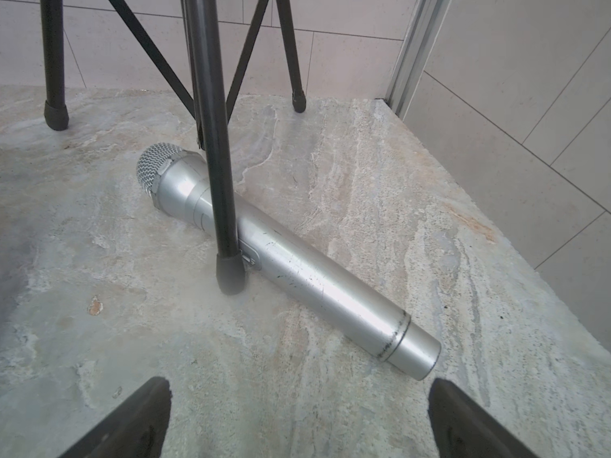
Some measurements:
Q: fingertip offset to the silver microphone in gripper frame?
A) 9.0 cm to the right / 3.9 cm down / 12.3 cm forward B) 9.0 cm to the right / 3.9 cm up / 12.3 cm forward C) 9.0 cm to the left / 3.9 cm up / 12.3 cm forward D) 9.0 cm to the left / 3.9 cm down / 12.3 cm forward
C
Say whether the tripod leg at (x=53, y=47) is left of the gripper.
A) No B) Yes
B
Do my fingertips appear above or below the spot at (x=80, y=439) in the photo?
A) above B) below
A
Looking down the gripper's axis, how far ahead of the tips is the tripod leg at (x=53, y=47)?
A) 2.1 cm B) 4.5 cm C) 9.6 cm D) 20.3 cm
D
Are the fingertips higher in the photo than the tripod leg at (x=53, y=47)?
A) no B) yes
A
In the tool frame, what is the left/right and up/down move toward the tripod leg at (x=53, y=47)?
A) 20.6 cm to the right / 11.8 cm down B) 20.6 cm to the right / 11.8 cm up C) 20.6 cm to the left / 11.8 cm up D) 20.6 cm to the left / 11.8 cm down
C
